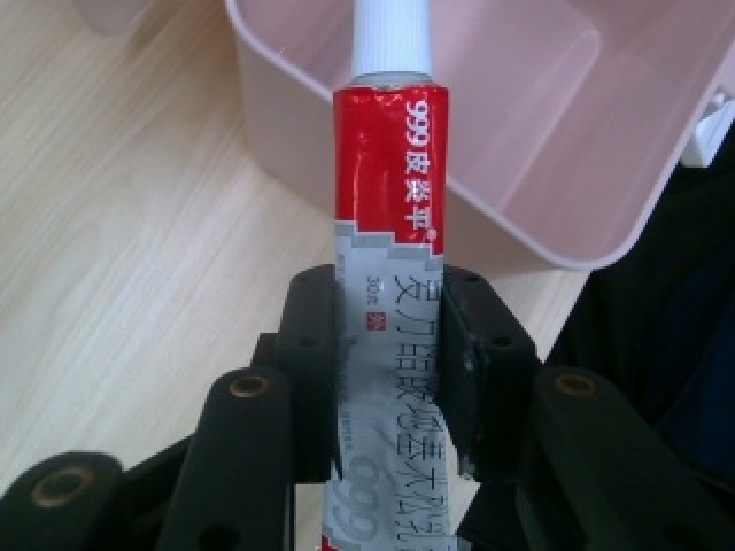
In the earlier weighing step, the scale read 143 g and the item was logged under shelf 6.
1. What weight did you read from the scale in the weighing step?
The scale read 143 g.
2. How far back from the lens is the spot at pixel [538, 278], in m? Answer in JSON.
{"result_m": 0.305}
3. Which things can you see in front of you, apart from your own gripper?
A capped tube, a plastic bin, a wood-look surface, dark fabric.
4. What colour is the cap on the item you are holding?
The cap is white.
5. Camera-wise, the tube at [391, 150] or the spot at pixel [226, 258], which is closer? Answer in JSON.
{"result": "tube at [391, 150]"}
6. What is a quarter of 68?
A quarter of 68 is 17.
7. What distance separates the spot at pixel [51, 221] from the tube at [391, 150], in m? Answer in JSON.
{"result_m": 0.223}
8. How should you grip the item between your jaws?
Gently, without squeezing out its contents.
